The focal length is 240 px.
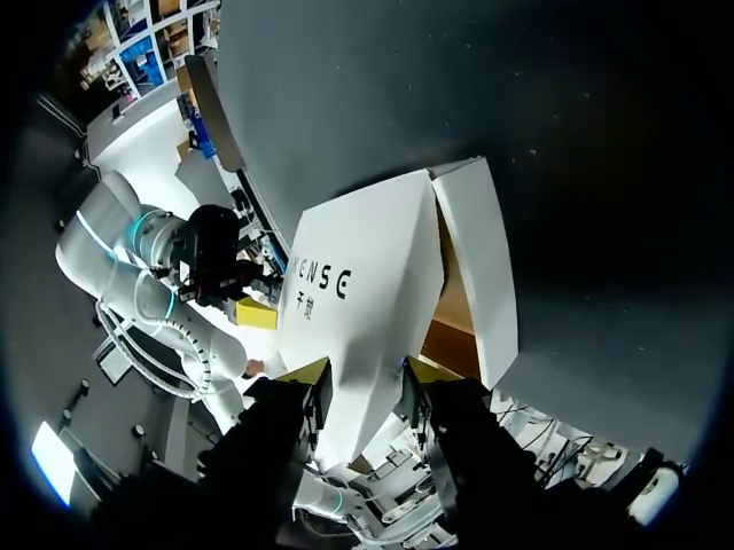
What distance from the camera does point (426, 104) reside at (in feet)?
0.342

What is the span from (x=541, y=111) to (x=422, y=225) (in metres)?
0.076

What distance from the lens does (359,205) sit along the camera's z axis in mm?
145

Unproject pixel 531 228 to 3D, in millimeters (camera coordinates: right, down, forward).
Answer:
(79, -23, 98)

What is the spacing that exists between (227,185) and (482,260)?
291.4 centimetres

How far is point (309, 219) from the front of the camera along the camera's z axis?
0.220m

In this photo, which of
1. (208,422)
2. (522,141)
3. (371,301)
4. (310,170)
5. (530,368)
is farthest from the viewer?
(208,422)

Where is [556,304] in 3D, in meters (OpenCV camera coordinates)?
(0.102, 0.016, 0.103)

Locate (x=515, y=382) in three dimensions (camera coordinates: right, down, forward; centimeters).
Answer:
(12.4, 9.1, 16.5)

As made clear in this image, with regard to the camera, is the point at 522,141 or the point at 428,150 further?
the point at 428,150

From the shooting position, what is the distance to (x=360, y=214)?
142 millimetres

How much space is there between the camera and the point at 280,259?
1.342 metres

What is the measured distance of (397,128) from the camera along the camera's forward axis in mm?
132

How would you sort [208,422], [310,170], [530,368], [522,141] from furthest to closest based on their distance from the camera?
[208,422], [310,170], [530,368], [522,141]

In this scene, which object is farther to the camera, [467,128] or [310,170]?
[310,170]

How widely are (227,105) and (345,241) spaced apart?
0.667 metres

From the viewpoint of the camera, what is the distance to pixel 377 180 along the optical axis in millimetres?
180

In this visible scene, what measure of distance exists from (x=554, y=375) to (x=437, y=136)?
174mm

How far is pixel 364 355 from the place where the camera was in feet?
0.373

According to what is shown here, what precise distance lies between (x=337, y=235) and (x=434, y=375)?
110mm

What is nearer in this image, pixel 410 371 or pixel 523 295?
pixel 410 371

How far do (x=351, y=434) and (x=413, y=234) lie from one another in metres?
0.111

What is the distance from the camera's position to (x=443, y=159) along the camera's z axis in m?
0.120
